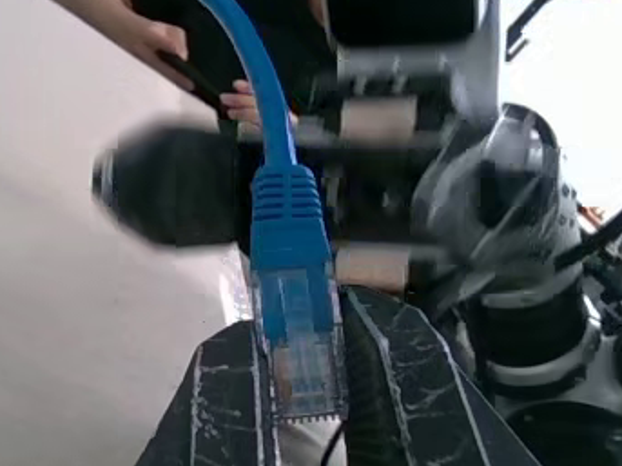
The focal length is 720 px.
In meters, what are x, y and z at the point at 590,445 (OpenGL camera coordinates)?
(0.128, -0.098, -0.336)

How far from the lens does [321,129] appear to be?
0.185 meters

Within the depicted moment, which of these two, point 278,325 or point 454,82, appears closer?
point 278,325

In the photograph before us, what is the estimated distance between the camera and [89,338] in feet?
0.962

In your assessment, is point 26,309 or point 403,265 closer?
point 403,265

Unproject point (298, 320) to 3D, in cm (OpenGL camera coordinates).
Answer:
(-0.2, -1.1, -9.2)

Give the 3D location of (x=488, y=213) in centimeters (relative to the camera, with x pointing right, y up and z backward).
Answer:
(4.3, 0.5, -18.3)

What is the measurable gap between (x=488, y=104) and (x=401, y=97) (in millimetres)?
25

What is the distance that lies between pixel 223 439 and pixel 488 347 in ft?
0.929

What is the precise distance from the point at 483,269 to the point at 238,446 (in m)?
0.133

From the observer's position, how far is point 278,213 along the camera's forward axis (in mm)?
104

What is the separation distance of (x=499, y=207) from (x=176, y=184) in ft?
0.268

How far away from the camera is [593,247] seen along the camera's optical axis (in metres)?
0.295

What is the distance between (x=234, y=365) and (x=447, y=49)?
0.437 ft

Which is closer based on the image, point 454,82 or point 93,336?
point 454,82

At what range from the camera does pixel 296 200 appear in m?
0.106

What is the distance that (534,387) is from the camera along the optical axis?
33.6cm

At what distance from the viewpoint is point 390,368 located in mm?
76

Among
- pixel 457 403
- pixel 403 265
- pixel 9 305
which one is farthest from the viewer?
pixel 9 305

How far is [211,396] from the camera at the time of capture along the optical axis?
0.244ft

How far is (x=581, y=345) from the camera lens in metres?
0.333

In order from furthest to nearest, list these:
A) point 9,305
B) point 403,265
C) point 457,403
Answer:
1. point 9,305
2. point 403,265
3. point 457,403

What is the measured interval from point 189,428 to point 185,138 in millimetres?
133
